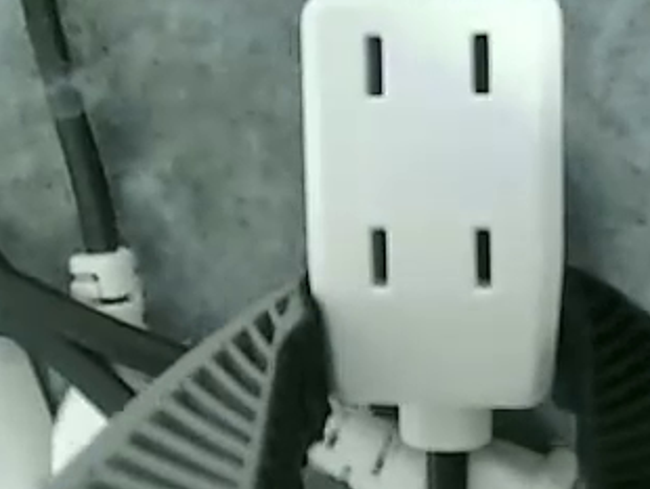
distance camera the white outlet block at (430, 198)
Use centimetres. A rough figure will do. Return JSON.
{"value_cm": 11}
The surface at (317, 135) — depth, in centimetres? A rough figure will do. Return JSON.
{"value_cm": 11}
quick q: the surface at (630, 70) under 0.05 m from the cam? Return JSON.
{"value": false}
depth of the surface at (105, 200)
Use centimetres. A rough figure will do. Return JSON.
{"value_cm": 15}
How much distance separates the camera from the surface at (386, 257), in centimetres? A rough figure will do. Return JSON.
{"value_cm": 11}
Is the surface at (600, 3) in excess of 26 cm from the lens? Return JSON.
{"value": false}
